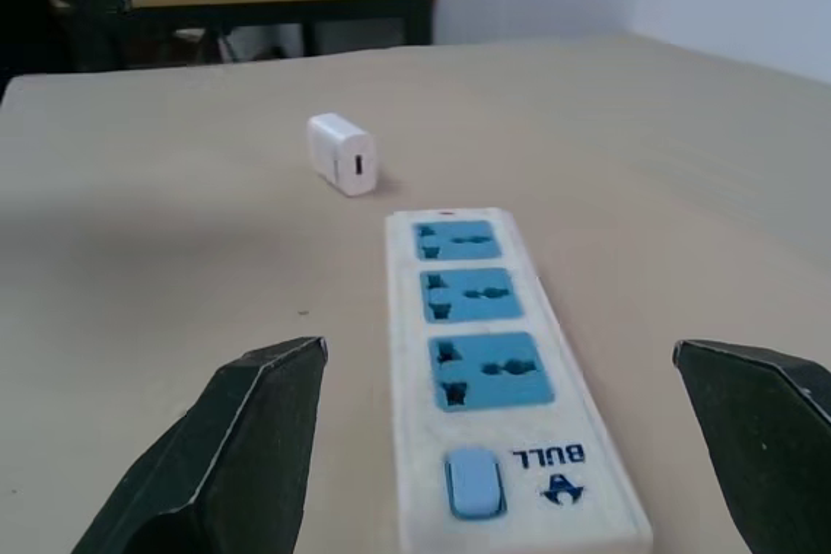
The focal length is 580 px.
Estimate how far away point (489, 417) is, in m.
0.158
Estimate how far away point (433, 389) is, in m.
0.167
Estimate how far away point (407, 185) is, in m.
0.391
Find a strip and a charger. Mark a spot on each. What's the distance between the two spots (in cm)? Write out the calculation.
Strip: pixel (489, 372), depth ≈ 17.9 cm
Charger: pixel (341, 153), depth ≈ 34.7 cm
Gap across the image ≈ 13.7 cm
Depth gap = 34.7 - 17.9 = 16.8 cm
Total distance = sqrt(gap across the image^2 + depth gap^2) = sqrt(13.7^2 + 16.8^2) = 21.7 cm
